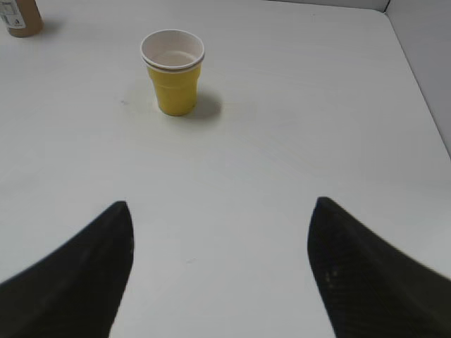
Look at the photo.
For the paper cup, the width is 0.055 meters.
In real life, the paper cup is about 0.098 meters long.
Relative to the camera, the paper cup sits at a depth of 0.416 meters.
